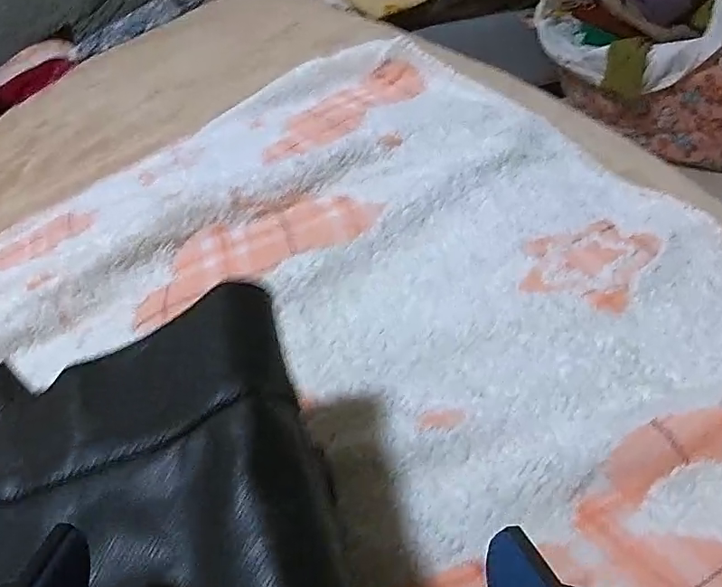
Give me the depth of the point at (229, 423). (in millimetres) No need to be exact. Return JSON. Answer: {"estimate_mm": 139}
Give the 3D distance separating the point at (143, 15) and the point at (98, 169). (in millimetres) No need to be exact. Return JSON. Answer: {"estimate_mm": 1197}
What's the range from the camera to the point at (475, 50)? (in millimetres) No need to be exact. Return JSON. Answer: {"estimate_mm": 1237}
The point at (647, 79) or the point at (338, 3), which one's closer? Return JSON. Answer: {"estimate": "point at (647, 79)"}
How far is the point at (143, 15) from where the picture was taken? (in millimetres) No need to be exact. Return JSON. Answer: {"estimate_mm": 1411}
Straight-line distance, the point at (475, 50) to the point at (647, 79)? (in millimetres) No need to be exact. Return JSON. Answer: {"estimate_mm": 434}
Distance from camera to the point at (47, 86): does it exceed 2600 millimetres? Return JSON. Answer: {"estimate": false}
